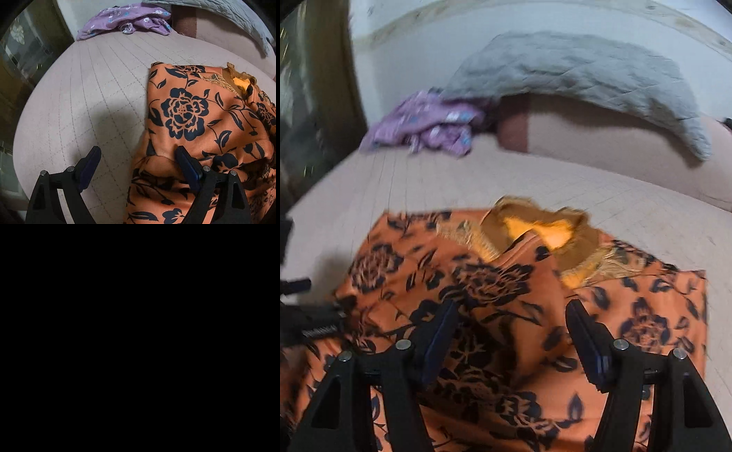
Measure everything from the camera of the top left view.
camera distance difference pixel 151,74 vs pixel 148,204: 3.4 inches
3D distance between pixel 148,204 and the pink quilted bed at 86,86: 8.9 inches
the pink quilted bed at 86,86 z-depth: 7.7 inches
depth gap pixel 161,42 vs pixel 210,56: 1.7 inches
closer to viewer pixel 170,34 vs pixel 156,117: pixel 156,117
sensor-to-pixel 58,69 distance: 10.9 inches
